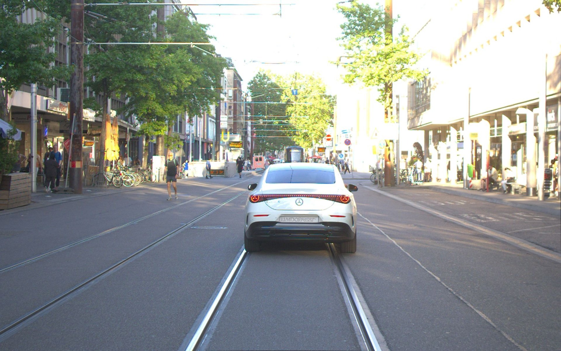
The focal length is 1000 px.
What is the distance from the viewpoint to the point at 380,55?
202 feet

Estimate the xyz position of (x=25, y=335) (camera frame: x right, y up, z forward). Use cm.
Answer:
(-219, -141, 865)

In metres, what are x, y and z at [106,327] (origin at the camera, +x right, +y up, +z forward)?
(-1.55, -1.39, 9.04)

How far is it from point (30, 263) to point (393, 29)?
153ft

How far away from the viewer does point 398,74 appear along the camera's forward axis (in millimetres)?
59322

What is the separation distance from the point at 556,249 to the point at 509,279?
19.5ft

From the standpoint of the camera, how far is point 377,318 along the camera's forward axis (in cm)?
967

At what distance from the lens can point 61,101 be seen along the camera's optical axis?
4281 cm

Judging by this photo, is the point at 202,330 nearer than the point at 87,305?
Yes

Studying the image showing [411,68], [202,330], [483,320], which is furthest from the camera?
[411,68]

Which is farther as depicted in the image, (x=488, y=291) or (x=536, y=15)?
(x=536, y=15)

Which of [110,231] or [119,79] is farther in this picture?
[119,79]

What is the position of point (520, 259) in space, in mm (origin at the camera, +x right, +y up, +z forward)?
(3978, -1434, 16469)

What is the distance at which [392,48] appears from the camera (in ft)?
193

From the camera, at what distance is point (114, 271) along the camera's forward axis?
13592 millimetres

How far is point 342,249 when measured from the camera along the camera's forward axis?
17.4m

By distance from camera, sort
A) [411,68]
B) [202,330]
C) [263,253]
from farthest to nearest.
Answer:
[411,68], [263,253], [202,330]

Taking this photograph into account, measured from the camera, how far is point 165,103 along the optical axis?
59.5 meters

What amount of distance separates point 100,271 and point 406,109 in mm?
54133

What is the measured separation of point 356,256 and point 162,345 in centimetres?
795

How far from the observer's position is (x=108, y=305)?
1041cm

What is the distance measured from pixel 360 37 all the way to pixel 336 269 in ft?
156

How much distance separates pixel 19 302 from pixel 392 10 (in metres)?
49.1
